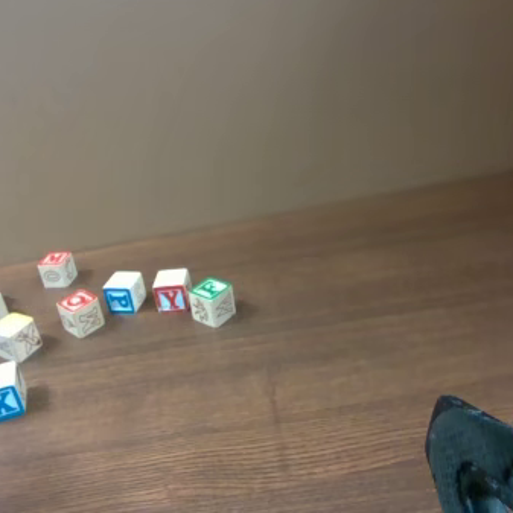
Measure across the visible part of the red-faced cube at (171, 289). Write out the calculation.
True size ≈ 3.9 cm
Opposite edges: (171, 270), (171, 311)
Apparent size = 311 - 270 = 41 px
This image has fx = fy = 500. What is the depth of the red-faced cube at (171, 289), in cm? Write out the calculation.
Depth = focal length · true size / apparent size = 500 · 3.9 / 41 = 47.6 cm
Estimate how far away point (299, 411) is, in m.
0.335
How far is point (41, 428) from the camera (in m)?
0.362
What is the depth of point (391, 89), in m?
0.581
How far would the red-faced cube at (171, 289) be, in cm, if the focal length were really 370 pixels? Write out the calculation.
Depth = focal length · true size / apparent size = 370 · 3.9 / 41 = 35.2 cm
